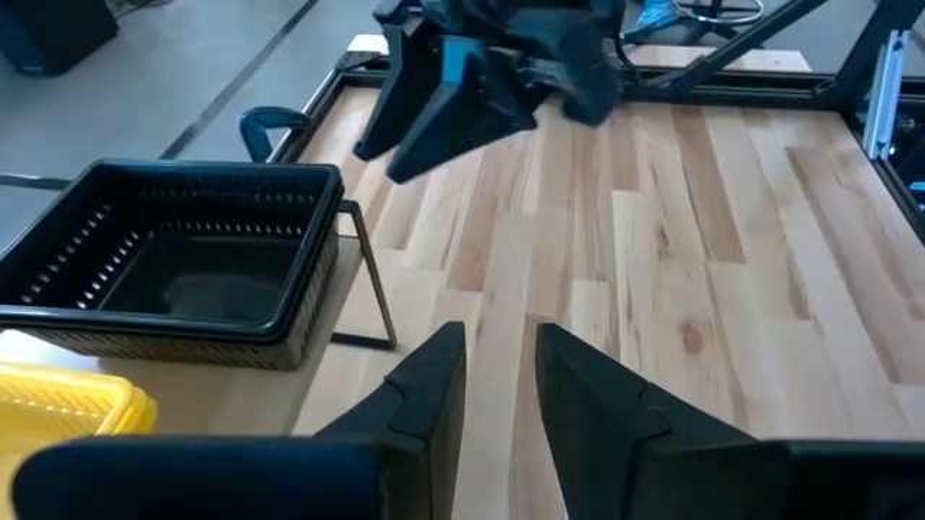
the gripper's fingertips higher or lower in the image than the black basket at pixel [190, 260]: lower
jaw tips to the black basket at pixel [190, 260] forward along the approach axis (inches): 7
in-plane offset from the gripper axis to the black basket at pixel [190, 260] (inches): left 8; down 2
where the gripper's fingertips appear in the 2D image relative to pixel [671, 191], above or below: below
